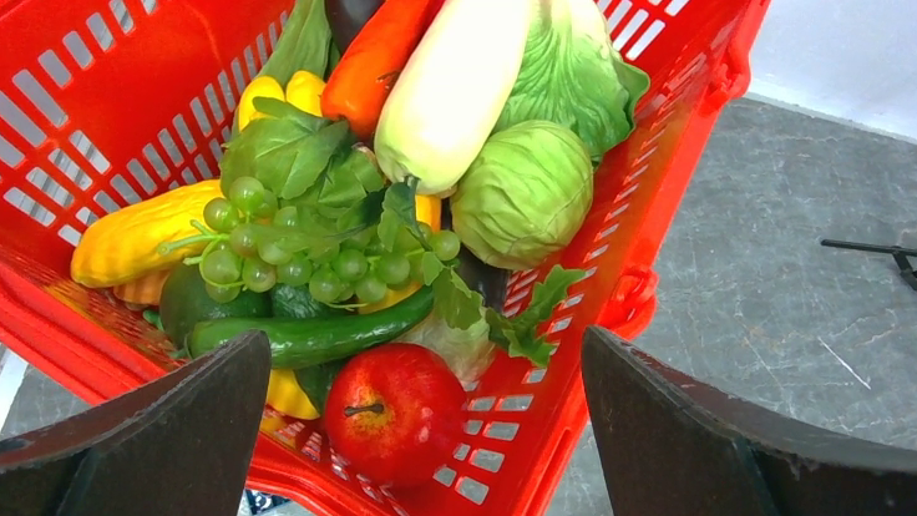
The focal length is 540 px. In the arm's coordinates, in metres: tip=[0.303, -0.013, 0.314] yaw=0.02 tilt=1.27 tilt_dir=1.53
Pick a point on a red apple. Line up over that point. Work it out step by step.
Red apple: pixel (393, 409)
Spot straight below the gripper: (375, 408)
Gap right in the picture: about 0.009 m
Gap up in the picture: about -0.001 m
Picture right, in the arm's axes = (cos(yaw), sin(yaw)) = (cos(0.02), sin(0.02)) = (1.000, 0.020)
Picture up, in the arm's axes = (-sin(yaw), cos(yaw)) = (-0.020, 1.000)
Move = gap right * picture right + gap up * picture up = 0.009 * (1.000, 0.020) + (-0.001) * (-0.020, 1.000) = (0.009, -0.001) m
New position = tip + move = (0.303, -0.013) + (0.009, -0.001) = (0.312, -0.014) m
Length of the move = sqrt(0.009^2 + (-0.001)^2) = 0.009 m
Lined up before the move (within 0.02 m)? 0.009 < 0.02, so yes
